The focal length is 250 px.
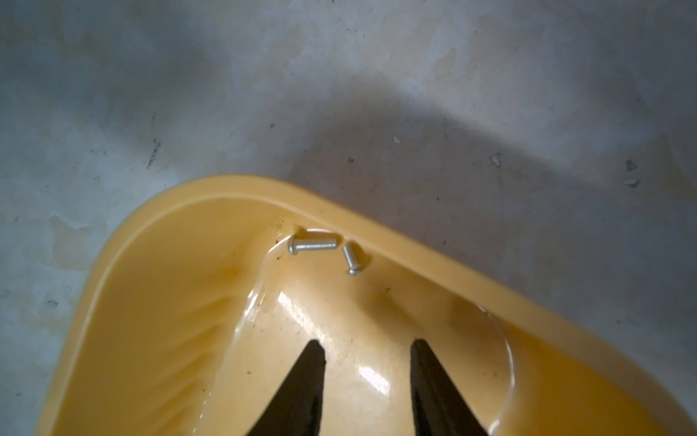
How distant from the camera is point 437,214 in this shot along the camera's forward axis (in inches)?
4.62

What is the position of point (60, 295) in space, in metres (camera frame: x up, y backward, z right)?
(-0.043, -0.154, -0.173)

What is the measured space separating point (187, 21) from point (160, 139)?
60 mm

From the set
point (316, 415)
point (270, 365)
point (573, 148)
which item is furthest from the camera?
point (270, 365)

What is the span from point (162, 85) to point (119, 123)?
0.033 meters

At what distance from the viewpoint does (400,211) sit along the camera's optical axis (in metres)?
0.120

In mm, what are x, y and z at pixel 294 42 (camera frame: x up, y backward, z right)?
(82, -124, -27)

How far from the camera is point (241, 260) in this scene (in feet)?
0.399

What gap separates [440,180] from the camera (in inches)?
4.58

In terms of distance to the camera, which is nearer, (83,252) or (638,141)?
(638,141)

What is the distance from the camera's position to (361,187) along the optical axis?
122 mm

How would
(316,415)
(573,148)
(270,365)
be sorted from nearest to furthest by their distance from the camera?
(316,415)
(573,148)
(270,365)

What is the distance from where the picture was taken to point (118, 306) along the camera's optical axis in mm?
77

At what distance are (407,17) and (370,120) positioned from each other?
47 mm

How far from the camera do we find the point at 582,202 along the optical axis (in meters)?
0.108

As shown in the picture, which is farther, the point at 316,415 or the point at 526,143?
the point at 526,143

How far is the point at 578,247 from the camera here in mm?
109

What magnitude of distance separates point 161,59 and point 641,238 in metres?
0.244

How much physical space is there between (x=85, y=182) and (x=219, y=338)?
0.382ft

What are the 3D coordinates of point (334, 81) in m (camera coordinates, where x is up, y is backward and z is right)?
(0.062, -0.122, -0.006)

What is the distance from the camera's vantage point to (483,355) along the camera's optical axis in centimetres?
11.5

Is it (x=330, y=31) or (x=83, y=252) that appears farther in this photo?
(x=83, y=252)
